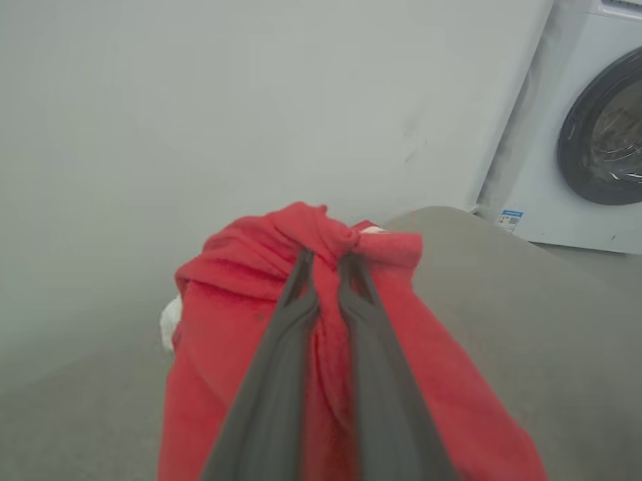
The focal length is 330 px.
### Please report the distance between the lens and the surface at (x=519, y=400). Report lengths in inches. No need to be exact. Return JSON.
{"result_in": 12}

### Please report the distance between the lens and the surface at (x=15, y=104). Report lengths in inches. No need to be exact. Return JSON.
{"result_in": 13}

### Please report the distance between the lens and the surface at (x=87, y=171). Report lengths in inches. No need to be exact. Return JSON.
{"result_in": 15}

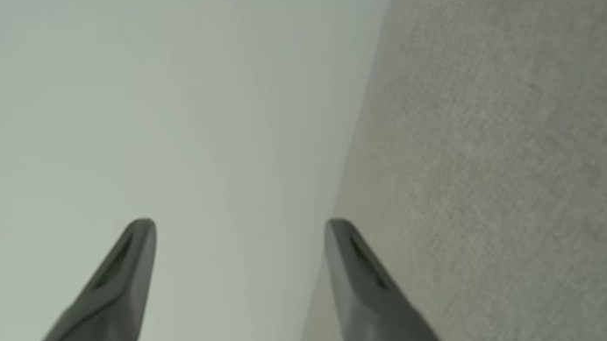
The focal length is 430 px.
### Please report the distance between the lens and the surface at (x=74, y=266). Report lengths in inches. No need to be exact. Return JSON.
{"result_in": 27}

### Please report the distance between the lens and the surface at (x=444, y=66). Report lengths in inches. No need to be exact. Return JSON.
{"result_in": 10}

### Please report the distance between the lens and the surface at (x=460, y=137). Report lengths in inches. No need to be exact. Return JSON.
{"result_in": 10}

